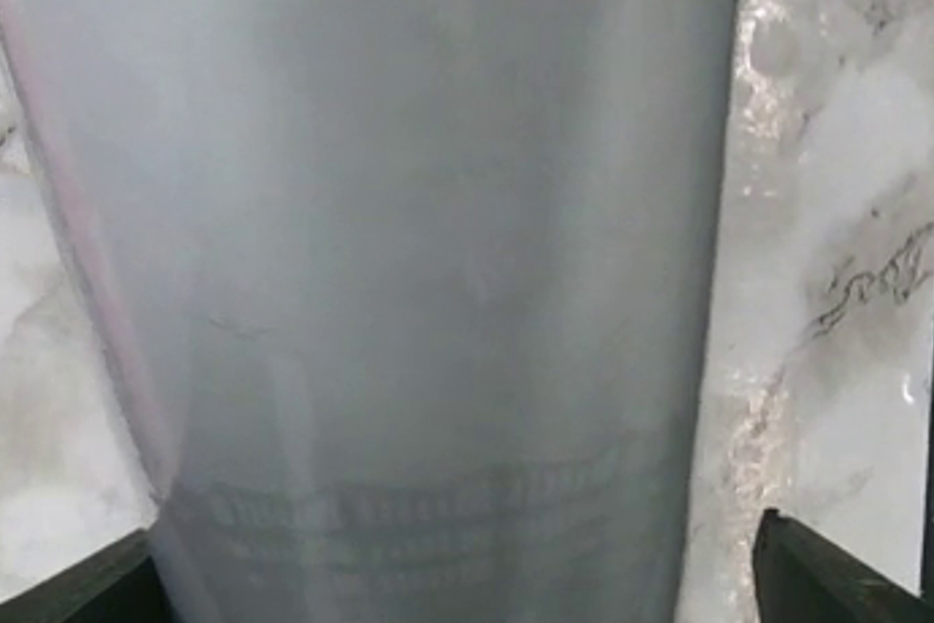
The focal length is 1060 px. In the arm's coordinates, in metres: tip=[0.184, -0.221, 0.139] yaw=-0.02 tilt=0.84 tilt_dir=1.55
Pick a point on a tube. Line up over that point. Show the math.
Tube: pixel (423, 293)
Going straight down, the gripper lands at: (479, 547)
Error right in the picture ≈ -0.004 m
Error up in the picture ≈ 0.032 m
Picture right, in the arm's axes = (cos(yaw), sin(yaw)) = (cos(-0.02), sin(-0.02)) = (1.000, -0.020)
Picture up, in the arm's axes = (-sin(yaw), cos(yaw)) = (0.020, 1.000)
Move = error right · picture right + error up · picture up = -0.004 · (1.000, -0.020) + 0.032 · (0.020, 1.000) = (-0.003, 0.032) m
Target = tip + move = (0.184, -0.221) + (-0.003, 0.032) = (0.181, -0.189) m
Distance to move = √((-0.003)² + 0.032²) = 0.032 m
Already lined up (within 0.02 m)? 0.032 ≥ 0.02, so no
